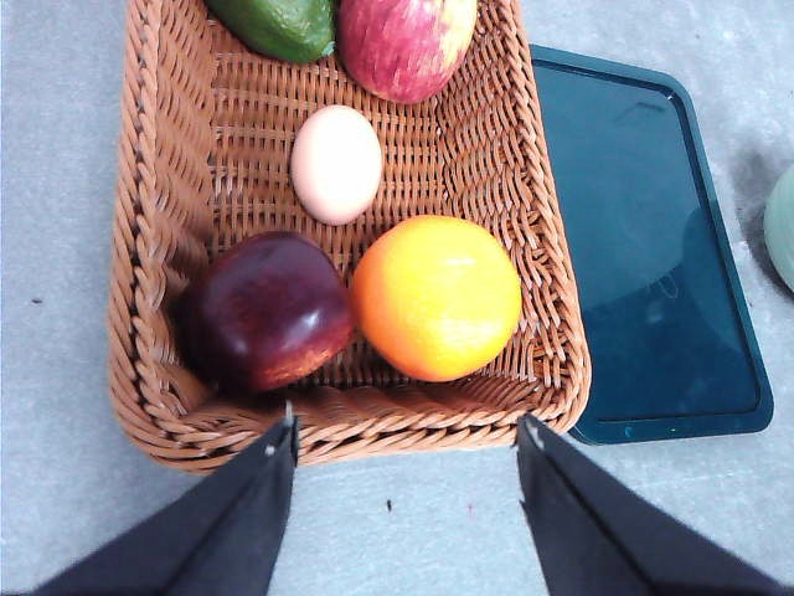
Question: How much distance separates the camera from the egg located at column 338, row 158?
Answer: Estimated at 26.6 centimeters.

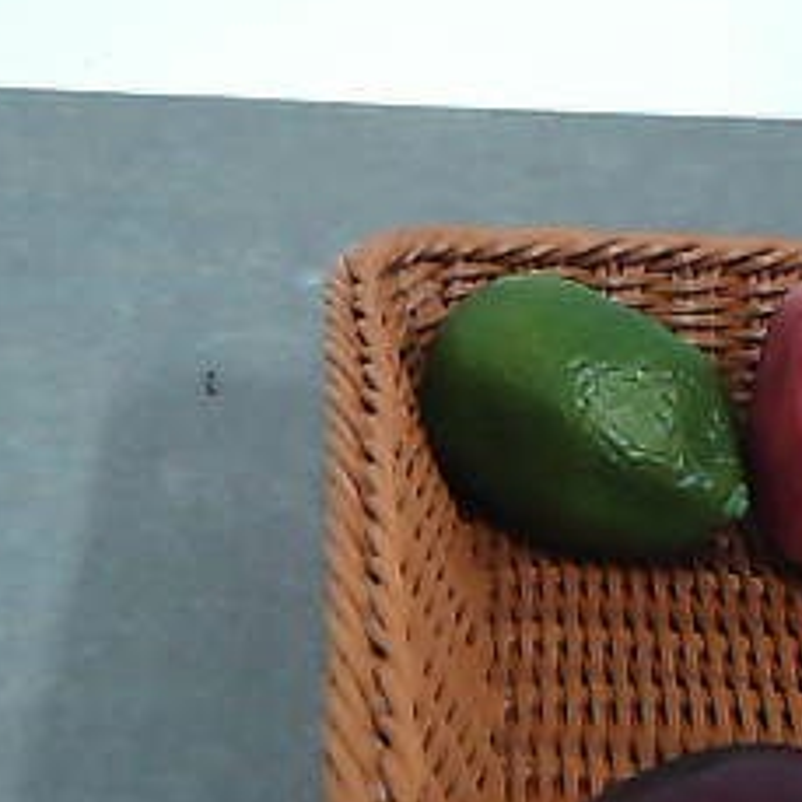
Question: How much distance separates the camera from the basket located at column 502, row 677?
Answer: Estimated at 33.7 centimeters.

